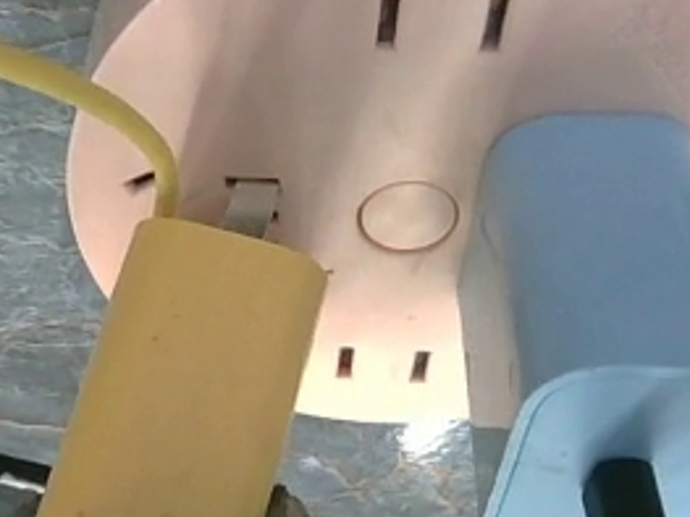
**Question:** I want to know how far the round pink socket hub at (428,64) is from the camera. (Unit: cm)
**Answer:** 13.4 centimetres, roughly.

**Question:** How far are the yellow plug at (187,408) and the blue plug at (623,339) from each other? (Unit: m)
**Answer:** About 0.049 metres apart.

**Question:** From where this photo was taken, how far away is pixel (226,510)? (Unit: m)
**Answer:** I'd say 0.118 metres.

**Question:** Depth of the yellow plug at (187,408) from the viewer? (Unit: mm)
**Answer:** It's roughly 122 millimetres from the lens.

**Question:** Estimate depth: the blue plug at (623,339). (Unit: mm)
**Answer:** Looks like 115 millimetres.

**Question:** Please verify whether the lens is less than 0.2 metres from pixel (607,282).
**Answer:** yes

